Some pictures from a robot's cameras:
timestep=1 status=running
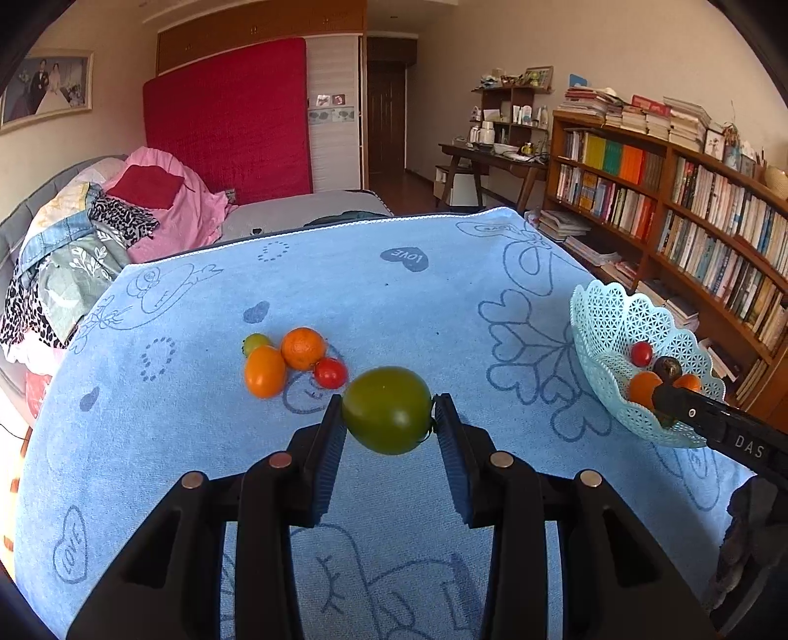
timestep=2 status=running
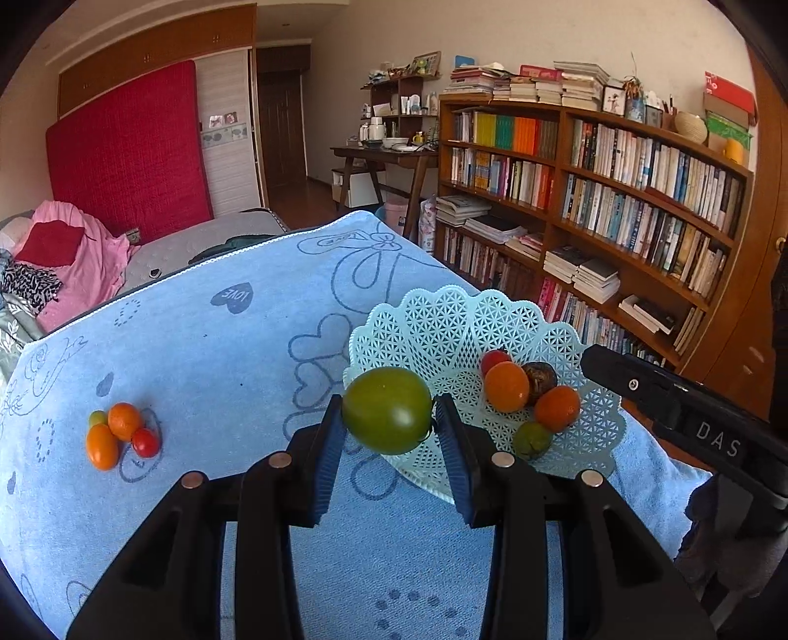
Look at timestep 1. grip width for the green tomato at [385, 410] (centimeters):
3.2
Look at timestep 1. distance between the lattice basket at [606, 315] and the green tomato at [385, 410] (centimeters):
30.7
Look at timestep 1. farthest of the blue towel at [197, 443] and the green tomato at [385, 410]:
blue towel
